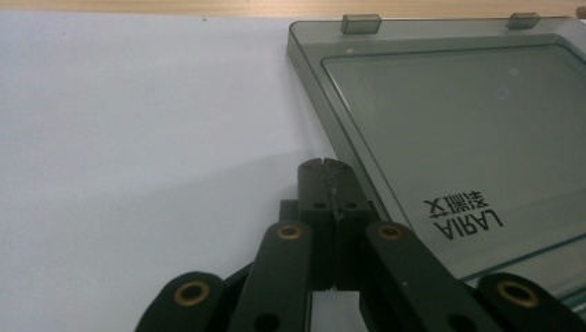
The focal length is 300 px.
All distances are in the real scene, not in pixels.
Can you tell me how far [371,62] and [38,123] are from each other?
0.14 meters

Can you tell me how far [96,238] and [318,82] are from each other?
0.326ft

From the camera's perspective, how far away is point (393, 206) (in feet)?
0.34

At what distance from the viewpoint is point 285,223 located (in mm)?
76

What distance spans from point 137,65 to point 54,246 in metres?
0.07

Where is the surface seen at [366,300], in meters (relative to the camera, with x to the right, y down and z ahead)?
(0.018, 0.033, 0.074)

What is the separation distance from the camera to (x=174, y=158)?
110 mm

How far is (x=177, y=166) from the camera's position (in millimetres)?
109

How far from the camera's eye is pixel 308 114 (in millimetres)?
129

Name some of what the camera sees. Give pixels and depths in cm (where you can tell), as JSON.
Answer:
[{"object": "box", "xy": [441, 130], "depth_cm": 14.3}, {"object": "desk", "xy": [137, 6]}]

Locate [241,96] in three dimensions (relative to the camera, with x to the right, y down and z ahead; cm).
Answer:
(-2.2, -3.0, 12.8)

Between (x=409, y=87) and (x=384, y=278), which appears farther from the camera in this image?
(x=409, y=87)

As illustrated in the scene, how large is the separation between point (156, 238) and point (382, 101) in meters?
0.11

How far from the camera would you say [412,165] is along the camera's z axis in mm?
122

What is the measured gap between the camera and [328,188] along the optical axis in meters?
0.09

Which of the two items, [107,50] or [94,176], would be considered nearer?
[94,176]

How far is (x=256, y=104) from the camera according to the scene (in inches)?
5.03

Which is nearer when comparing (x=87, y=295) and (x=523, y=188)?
(x=87, y=295)
